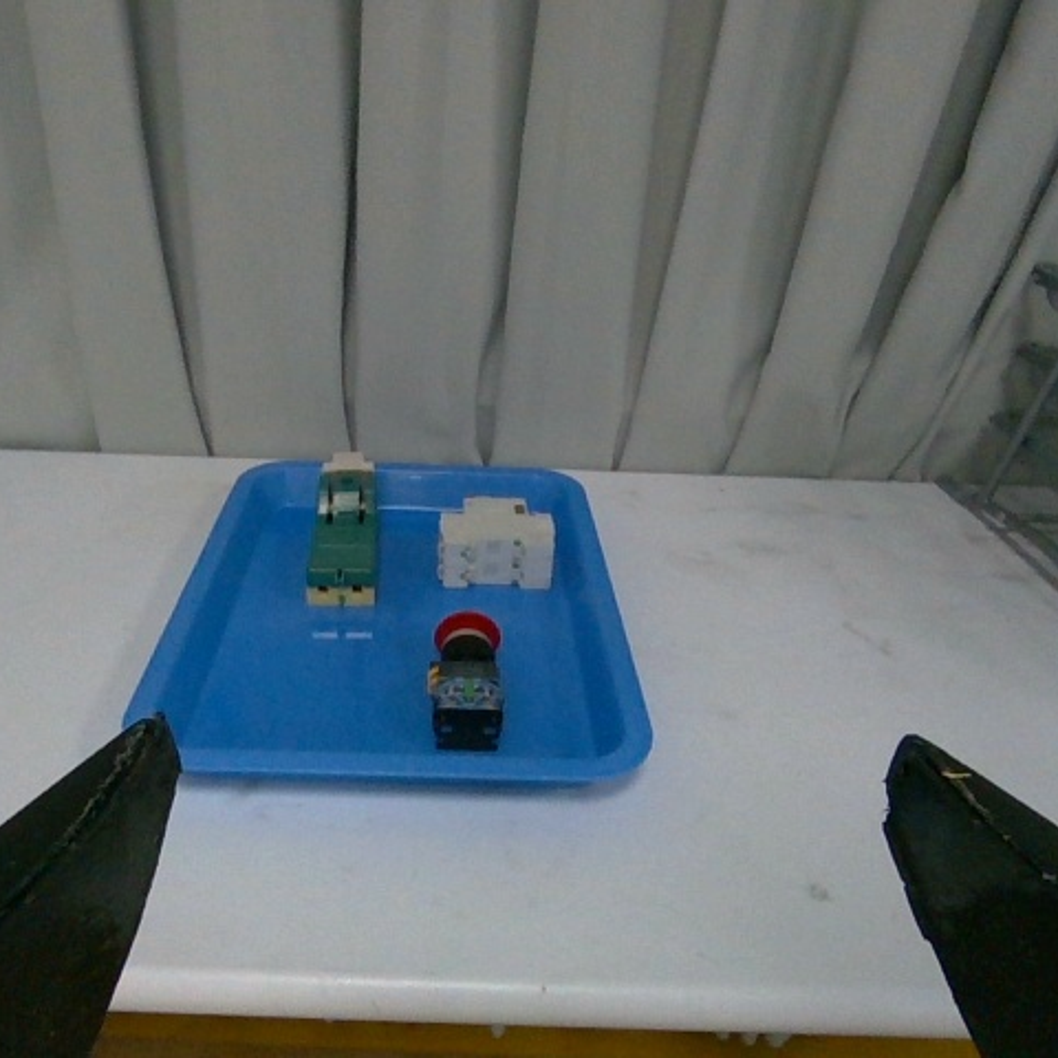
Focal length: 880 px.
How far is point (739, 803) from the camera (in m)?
0.440
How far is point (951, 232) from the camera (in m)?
0.627
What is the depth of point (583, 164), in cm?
60.7
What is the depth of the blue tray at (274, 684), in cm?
51.0
